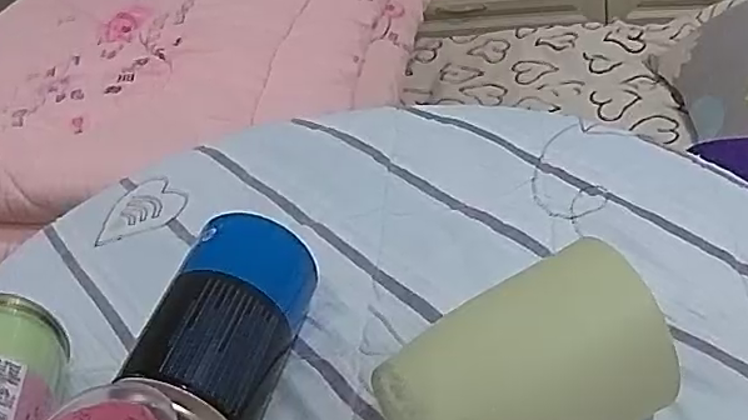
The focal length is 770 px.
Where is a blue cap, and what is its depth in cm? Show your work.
Pixel: (254, 250)
Edges: (202, 233), (313, 291)
Apparent size = sqrt((313 - 202)^2 + (291 - 233)^2) = 125 px
True size: about 6.0 cm
Depth = focal length * true size / apparent size = 770 * 6.0 / 125 = 37.0 cm
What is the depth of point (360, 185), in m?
0.480
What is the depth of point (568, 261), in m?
0.290
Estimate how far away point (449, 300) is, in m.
0.388
